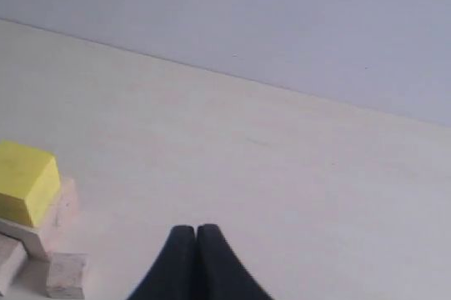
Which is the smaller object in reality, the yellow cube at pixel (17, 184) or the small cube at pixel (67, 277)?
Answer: The small cube.
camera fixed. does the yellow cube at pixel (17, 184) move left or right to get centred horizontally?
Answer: Right.
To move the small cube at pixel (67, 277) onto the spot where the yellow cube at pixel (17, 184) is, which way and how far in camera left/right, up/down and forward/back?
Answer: Left: 0.036 m; up: 0.107 m; back: 0.044 m.
